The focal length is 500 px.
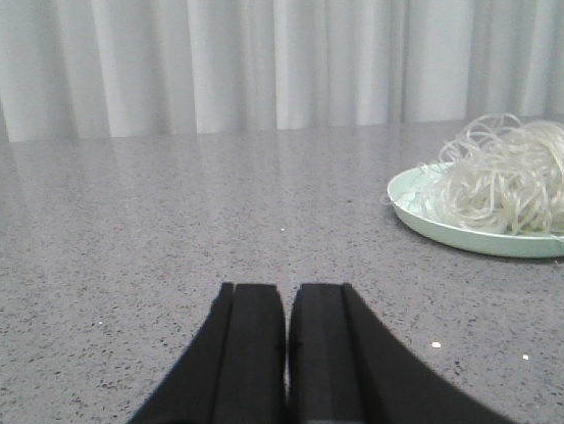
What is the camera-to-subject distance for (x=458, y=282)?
32.7cm

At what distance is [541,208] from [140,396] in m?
0.281

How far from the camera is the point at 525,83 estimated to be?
2.601 ft

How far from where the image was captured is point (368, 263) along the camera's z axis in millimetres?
358

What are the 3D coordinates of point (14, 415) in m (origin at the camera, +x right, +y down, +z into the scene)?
(-0.123, 0.094, 0.237)

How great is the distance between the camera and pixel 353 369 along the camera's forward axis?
0.087m

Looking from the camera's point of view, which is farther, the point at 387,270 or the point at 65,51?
the point at 65,51

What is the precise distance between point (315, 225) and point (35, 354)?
0.750 ft

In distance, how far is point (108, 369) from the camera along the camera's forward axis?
26.4 cm

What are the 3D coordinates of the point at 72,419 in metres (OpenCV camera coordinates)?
(-0.095, 0.094, 0.233)

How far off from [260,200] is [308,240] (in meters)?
0.107

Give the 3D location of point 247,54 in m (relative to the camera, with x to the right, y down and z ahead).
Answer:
(-0.054, -0.243, 0.771)

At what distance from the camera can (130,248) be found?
15.70 inches

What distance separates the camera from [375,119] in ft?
2.618

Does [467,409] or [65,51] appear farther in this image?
[65,51]

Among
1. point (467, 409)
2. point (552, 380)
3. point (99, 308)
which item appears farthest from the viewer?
point (99, 308)

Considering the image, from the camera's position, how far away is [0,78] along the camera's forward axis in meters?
0.743

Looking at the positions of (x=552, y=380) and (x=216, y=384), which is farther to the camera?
(x=552, y=380)

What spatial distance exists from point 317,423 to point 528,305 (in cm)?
26.7

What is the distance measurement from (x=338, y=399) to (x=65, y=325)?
265 millimetres

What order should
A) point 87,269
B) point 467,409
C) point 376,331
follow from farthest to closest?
point 87,269, point 376,331, point 467,409

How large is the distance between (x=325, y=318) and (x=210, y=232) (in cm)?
32.7

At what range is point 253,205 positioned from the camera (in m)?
0.476
